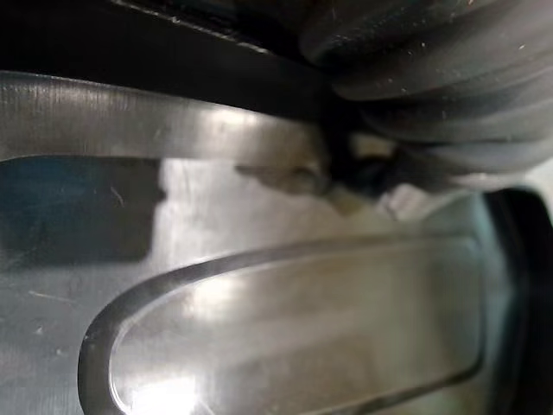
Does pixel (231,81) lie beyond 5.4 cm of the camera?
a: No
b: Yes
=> b
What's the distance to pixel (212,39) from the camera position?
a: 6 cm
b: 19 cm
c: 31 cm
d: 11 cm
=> a
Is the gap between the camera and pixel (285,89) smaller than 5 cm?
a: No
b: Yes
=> a
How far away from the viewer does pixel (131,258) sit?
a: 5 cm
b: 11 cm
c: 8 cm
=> c
